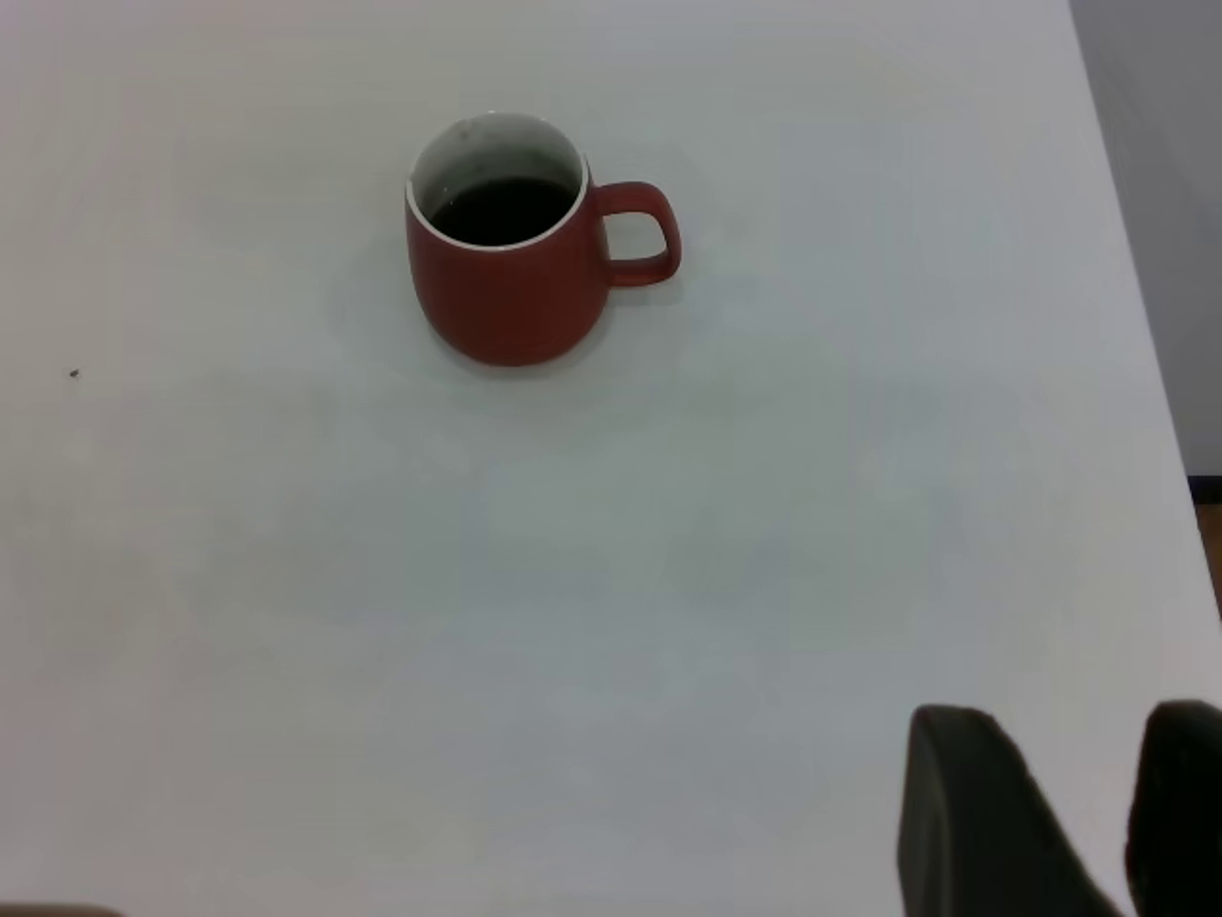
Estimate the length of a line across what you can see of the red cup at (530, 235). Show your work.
True span ≈ 11.0 cm
Edges: (452, 126), (593, 323)
Apparent span = √((593 − 452)² + (323 − 126)²) = 242 px
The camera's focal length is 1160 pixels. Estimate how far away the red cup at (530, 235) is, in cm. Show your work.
Depth = focal length × true span / apparent span = 1160 × 11.0 / 242 = 52.7 cm
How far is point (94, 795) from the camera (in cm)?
47.1
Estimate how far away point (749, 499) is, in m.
0.527
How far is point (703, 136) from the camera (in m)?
0.637
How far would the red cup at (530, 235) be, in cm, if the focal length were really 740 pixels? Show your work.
Depth = focal length × true span / apparent span = 740 × 11.0 / 242 = 33.6 cm
